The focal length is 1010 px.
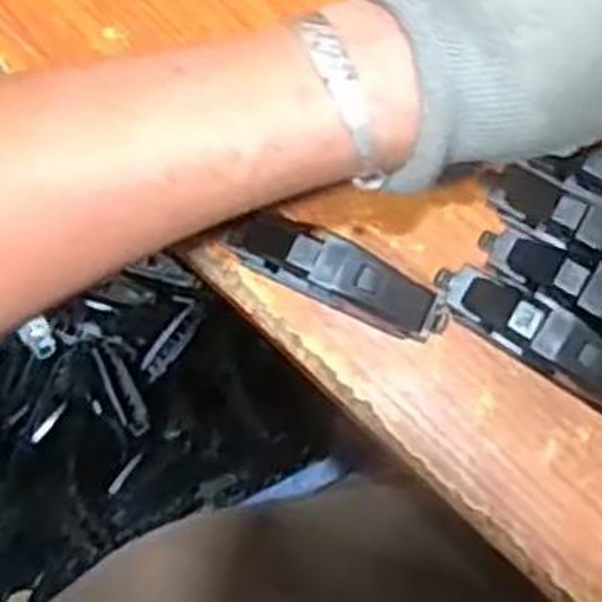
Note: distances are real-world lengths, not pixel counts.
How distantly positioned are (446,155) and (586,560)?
0.141m

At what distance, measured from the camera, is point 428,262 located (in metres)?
0.355

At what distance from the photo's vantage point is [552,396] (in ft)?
1.116

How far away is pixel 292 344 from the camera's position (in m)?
0.349

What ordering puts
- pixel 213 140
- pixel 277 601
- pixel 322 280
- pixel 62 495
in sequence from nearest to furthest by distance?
pixel 213 140
pixel 322 280
pixel 277 601
pixel 62 495

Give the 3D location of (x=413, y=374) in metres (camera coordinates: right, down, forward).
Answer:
(0.038, 0.025, 0.345)

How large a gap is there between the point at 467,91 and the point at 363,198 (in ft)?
0.278

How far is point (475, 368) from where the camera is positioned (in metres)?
0.344

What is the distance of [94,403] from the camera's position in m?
0.793

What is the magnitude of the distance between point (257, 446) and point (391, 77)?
54.8 cm

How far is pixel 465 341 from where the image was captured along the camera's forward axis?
13.61 inches

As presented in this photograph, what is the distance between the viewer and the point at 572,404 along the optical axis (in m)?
0.339

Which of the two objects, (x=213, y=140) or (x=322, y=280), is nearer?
(x=213, y=140)

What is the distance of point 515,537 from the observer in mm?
332

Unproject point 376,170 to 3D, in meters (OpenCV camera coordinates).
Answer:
(0.022, -0.038, 0.293)

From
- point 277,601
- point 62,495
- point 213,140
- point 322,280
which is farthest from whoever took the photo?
point 62,495

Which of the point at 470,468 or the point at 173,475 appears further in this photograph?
the point at 173,475

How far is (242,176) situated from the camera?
0.283 metres

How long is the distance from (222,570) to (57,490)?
373 mm

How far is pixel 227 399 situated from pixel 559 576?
19.73 inches

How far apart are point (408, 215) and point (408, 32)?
0.089 m

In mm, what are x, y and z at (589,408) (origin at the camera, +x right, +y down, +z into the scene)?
(97, 36, 337)

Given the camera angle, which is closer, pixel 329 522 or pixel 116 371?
pixel 329 522
